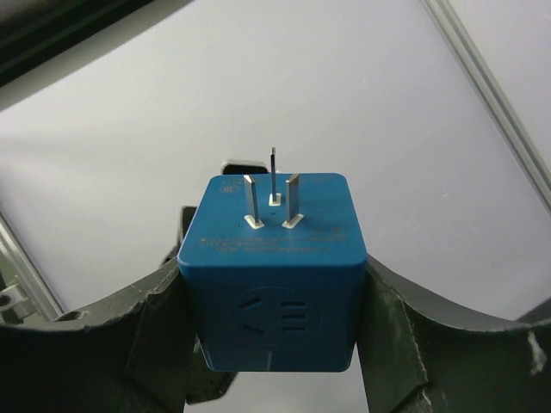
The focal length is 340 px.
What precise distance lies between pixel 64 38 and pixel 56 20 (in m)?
0.095

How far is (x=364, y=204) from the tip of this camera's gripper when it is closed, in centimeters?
60.6

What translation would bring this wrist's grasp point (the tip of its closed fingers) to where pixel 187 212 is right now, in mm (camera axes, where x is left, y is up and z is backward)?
(71, 18, -119)

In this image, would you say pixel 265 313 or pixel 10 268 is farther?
pixel 10 268

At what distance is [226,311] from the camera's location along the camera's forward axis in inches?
4.38

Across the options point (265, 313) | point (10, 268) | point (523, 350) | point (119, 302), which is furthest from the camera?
point (10, 268)

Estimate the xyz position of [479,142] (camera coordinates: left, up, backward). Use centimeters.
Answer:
(-44.0, 14.8, -73.1)

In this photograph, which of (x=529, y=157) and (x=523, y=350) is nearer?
(x=523, y=350)

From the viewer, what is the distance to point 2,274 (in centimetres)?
71.1

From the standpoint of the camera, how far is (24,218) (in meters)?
0.713

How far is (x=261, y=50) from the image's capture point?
0.724m

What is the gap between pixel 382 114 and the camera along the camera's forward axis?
727 millimetres

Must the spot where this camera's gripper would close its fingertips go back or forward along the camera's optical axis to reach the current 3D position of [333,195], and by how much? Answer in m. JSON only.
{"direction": "back", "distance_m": 0.025}

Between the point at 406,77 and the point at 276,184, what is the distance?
0.717 metres

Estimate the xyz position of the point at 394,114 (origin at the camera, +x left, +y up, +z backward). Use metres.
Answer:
(-0.251, 0.209, -0.728)

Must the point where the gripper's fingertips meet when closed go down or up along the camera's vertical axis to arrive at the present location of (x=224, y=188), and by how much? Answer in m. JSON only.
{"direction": "up", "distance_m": 0.028}

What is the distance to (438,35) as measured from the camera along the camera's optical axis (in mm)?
731

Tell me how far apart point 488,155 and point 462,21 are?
0.287m

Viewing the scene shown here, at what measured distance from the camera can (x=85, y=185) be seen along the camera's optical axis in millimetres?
715

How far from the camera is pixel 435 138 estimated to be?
0.729m

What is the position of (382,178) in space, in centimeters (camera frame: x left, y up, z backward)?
(-22.4, 6.8, -72.6)

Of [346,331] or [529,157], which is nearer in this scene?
[346,331]

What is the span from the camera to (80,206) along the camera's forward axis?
71.5 cm

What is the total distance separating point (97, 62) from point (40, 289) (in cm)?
49.6

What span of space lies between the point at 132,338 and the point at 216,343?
5.3 cm

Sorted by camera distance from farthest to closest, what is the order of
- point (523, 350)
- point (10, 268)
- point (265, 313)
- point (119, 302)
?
point (10, 268) → point (265, 313) → point (119, 302) → point (523, 350)

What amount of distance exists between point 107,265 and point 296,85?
559 mm
